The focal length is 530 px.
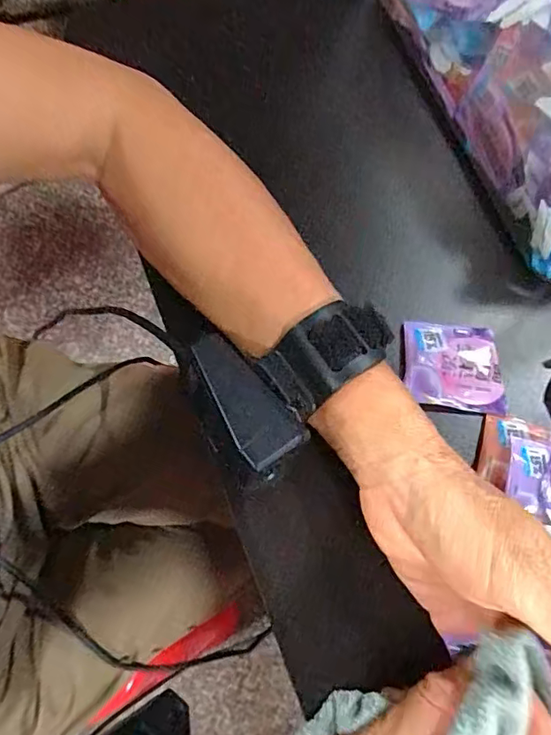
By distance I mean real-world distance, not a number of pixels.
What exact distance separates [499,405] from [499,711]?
5.68 inches

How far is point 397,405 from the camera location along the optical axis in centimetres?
23.4

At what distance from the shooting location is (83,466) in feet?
1.31

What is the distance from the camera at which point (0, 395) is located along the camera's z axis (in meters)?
0.41

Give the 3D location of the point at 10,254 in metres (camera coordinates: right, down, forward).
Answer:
(-0.529, -0.224, 1.053)

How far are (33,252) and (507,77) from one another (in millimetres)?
991

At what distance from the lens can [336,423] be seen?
9.53 inches

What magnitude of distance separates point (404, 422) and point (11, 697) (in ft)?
1.07

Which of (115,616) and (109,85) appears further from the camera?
(115,616)

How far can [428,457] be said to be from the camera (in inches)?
8.82

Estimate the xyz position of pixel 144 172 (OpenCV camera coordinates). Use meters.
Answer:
(-0.062, -0.092, 0.251)

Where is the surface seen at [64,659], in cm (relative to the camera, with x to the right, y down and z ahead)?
(-15.0, 20.6, 37.4)

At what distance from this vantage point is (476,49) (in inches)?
11.90

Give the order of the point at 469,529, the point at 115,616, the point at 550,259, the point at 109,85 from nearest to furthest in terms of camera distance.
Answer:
1. the point at 469,529
2. the point at 109,85
3. the point at 550,259
4. the point at 115,616

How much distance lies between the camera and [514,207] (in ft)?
0.98

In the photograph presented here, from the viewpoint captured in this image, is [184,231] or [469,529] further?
[184,231]

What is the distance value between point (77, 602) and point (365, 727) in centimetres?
25.1

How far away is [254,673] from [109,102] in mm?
912

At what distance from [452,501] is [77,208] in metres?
1.07

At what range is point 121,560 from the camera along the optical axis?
0.41 metres

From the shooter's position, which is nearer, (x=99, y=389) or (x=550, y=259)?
(x=550, y=259)

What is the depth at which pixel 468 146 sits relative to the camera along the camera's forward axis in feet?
1.02

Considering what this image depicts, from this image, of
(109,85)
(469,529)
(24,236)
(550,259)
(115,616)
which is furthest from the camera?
(24,236)
